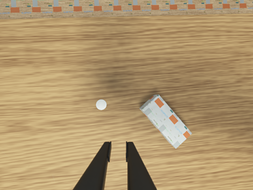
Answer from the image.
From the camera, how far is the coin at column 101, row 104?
about 14.0 in
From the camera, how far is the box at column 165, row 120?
about 13.0 in
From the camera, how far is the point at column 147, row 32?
about 14.5 in
